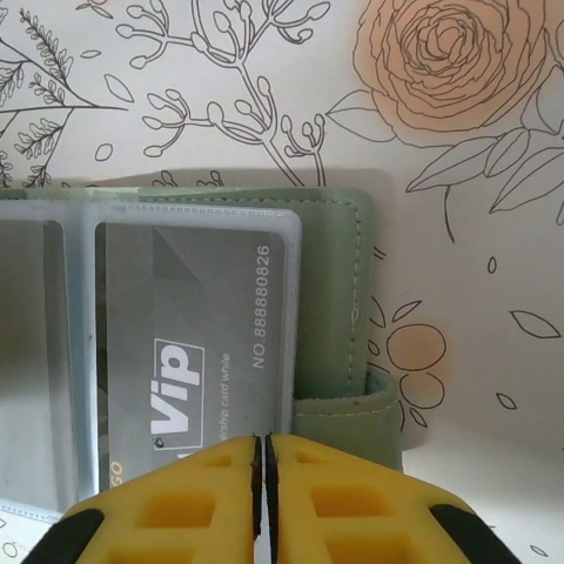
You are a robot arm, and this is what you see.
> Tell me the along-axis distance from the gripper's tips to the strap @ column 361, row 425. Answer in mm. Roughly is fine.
6 mm
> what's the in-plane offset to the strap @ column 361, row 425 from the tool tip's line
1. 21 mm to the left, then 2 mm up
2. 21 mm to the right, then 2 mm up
2.
